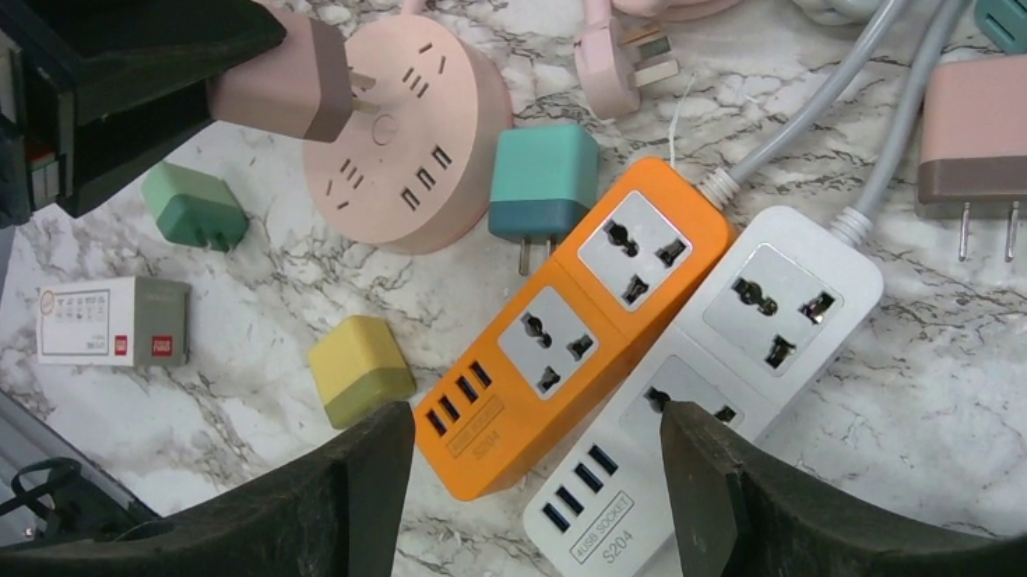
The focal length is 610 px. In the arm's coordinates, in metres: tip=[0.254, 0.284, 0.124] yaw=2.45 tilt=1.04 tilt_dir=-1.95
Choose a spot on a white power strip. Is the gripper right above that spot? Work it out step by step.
White power strip: at (790, 294)
Spot straight below the gripper: (646, 406)
Error right in the image ≈ 0.051 m
Error up in the image ≈ 0.037 m
Image right, in the arm's axes = (cos(yaw), sin(yaw)) = (cos(2.45), sin(2.45)) = (-0.770, 0.638)
Image up, in the arm's axes = (-sin(yaw), cos(yaw)) = (-0.638, -0.770)
Move = error right × image right + error up × image up = 0.051 × (-0.770, 0.638) + 0.037 × (-0.638, -0.770) = (-0.063, 0.004) m
New position = tip + move = (0.254, 0.284) + (-0.063, 0.004) = (0.191, 0.288) m
Distance to move = √((-0.063)² + 0.004²) = 0.063 m
Lined up (within 0.02 m)? 0.063 ≥ 0.02, so no
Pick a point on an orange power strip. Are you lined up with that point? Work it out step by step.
Orange power strip: at (572, 334)
Spot straight below the gripper: (646, 406)
Error right in the image ≈ -0.029 m
Error up in the image ≈ 0.028 m
Image right, in the arm's axes = (cos(yaw), sin(yaw)) = (cos(2.45), sin(2.45)) = (-0.770, 0.638)
Image up, in the arm's axes = (-sin(yaw), cos(yaw)) = (-0.638, -0.770)
Move = error right × image right + error up × image up = -0.029 × (-0.770, 0.638) + 0.028 × (-0.638, -0.770) = (0.004, -0.040) m
New position = tip + move = (0.254, 0.284) + (0.004, -0.040) = (0.258, 0.244) m
Distance to move = √(0.004² + (-0.040)²) = 0.040 m
Lined up (within 0.02 m)? 0.040 ≥ 0.02, so no
